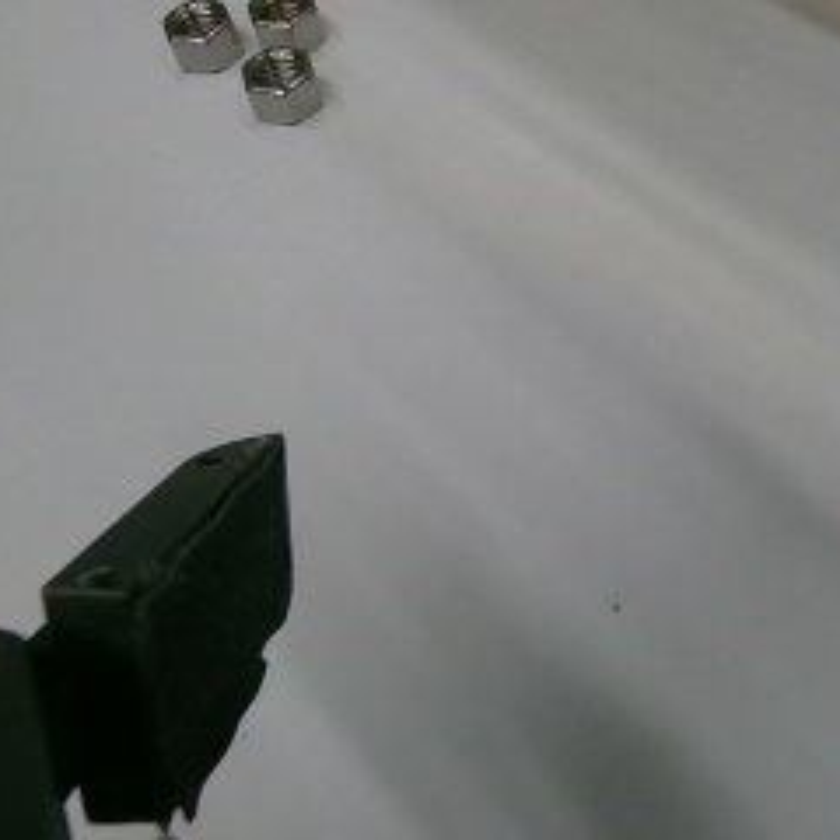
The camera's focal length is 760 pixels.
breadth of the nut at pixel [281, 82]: 20mm.
